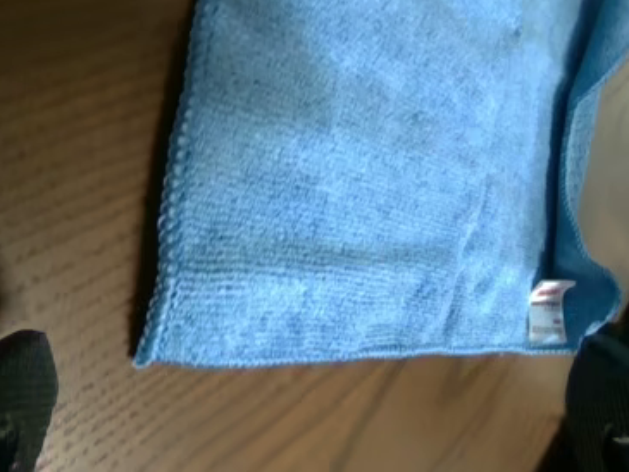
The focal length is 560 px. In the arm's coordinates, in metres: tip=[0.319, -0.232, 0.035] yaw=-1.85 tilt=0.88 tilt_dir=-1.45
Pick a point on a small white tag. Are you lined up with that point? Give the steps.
Small white tag: at (545, 302)
Where the gripper would land if lowered vertically: (169, 300)
Error right in the picture: about 0.224 m
Error up in the picture: about -0.067 m
Picture right, in the arm's axes = (cos(yaw), sin(yaw)) = (cos(-1.85), sin(-1.85)) = (-0.276, -0.961)
Picture up, in the arm's axes = (-sin(yaw), cos(yaw)) = (0.961, -0.276)
Move = error right * picture right + error up * picture up = 0.224 * (-0.276, -0.961) + (-0.067) * (0.961, -0.276) = (-0.126, -0.197) m
Goal = tip + move = (0.319, -0.232) + (-0.126, -0.197) = (0.193, -0.429) m
Length of the move = sqrt((-0.126)^2 + (-0.197)^2) = 0.234 m
Lined up (within 0.02 m)? 0.234 >= 0.02, so no
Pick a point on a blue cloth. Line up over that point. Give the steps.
Blue cloth: at (423, 12)
Where the gripper would land if lowered vertically: (169, 300)
Error right in the picture: about 0.101 m
Error up in the picture: about 0.069 m
Picture right, in the arm's axes = (cos(yaw), sin(yaw)) = (cos(-1.85), sin(-1.85)) = (-0.276, -0.961)
Picture up, in the arm's axes = (-sin(yaw), cos(yaw)) = (0.961, -0.276)
Move = error right * picture right + error up * picture up = 0.101 * (-0.276, -0.961) + 0.069 * (0.961, -0.276) = (0.038, -0.116) m
Goal = tip + move = (0.319, -0.232) + (0.038, -0.116) = (0.357, -0.348) m
Length of the move = sqrt(0.038^2 + (-0.116)^2) = 0.122 m
Lined up to begin with (within 0.02 m)? 0.122 >= 0.02, so no
